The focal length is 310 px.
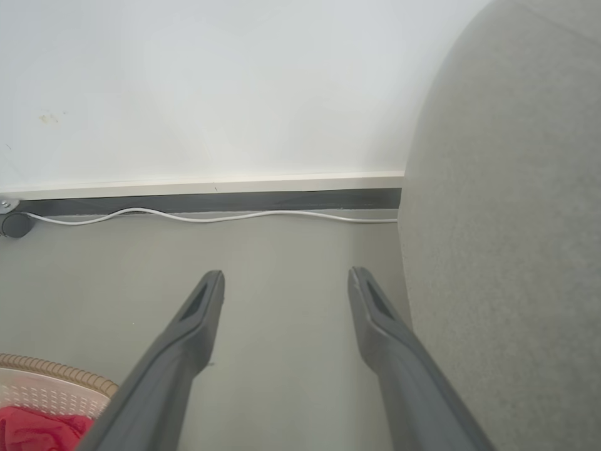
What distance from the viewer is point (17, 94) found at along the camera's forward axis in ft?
1.586

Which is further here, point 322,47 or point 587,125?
point 322,47

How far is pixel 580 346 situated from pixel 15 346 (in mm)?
655

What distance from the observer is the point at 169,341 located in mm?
74

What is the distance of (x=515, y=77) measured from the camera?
169mm

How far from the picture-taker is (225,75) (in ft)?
1.471

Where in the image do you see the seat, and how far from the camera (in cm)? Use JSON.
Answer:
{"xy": [538, 251], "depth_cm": 12.2}

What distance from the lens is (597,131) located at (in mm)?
115

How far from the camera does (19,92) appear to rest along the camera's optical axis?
480mm

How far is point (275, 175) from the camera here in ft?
1.873

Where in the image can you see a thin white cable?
(206, 220)

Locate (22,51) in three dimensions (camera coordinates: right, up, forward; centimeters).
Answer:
(-41.1, 26.0, 43.3)

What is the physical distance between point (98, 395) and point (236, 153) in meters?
0.406

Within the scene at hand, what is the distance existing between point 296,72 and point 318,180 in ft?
0.587

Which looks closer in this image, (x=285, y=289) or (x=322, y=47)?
(x=322, y=47)

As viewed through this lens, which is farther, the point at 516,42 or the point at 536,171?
the point at 516,42

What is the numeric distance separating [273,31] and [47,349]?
56.0cm

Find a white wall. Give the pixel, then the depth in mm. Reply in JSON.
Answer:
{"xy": [194, 81], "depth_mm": 456}

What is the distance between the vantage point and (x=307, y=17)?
39.5 cm

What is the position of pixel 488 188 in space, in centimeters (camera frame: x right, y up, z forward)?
(9.7, 1.9, 16.8)
